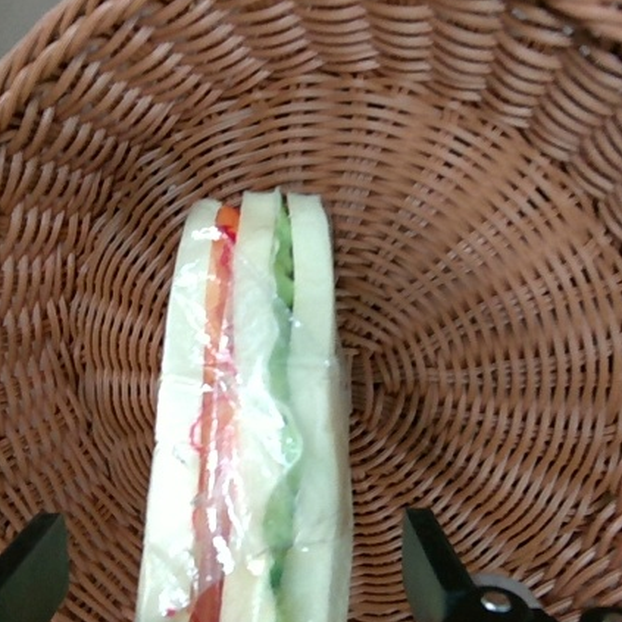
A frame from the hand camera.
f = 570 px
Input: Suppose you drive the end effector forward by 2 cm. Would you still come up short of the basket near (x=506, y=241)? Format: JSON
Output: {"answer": true}
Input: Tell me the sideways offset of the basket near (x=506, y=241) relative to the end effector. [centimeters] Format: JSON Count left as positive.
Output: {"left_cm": -9.3}
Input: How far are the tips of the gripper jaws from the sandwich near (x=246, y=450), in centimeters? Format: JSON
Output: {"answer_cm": 2.1}
